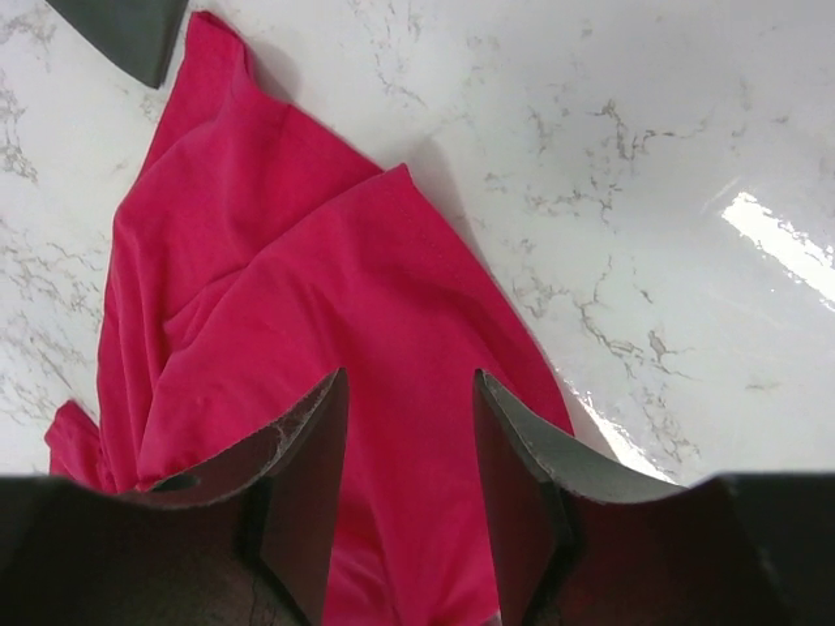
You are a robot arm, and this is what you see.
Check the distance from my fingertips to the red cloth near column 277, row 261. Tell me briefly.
16.0 cm, roughly.
